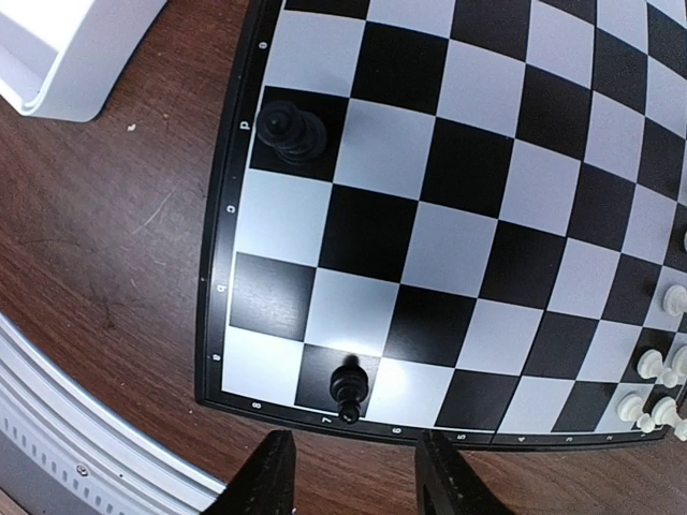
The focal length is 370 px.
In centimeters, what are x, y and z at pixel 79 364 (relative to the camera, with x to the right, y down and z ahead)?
(-15.9, 6.4, 16.8)

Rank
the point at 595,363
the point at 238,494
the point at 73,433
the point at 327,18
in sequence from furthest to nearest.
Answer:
the point at 73,433
the point at 595,363
the point at 327,18
the point at 238,494

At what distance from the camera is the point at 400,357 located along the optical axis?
14.1 centimetres

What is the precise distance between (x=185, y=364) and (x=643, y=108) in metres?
0.248

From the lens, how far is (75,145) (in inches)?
5.61

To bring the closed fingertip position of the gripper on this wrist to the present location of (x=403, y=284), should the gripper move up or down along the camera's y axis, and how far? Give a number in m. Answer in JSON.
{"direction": "up", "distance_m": 0.043}

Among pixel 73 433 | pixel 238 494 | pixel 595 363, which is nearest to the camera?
pixel 238 494

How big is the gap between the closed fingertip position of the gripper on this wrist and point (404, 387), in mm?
57

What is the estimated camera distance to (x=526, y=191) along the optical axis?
0.126 meters

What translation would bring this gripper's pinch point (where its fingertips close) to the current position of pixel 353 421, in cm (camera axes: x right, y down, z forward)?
(0.0, 1.0, 3.9)

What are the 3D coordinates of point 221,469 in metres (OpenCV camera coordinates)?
(-0.074, 0.125, 0.178)

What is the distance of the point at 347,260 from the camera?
0.134 metres

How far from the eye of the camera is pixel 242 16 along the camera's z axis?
0.130 meters

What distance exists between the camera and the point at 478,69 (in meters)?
0.117

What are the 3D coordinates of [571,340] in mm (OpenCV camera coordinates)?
(99, 38, 138)

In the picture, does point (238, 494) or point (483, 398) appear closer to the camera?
point (238, 494)

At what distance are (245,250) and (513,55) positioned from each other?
12.8 cm

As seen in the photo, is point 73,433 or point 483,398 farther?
point 73,433

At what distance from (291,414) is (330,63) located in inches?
5.64

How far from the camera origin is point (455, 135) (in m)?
0.123

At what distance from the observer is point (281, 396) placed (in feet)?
0.482

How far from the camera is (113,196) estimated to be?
0.147 m

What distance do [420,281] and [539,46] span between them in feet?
0.348

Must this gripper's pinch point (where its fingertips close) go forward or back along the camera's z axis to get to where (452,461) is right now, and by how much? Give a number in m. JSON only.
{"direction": "back", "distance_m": 0.020}

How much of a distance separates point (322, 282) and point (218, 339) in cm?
5.1

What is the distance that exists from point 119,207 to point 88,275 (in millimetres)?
43

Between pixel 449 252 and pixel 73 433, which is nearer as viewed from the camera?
pixel 449 252
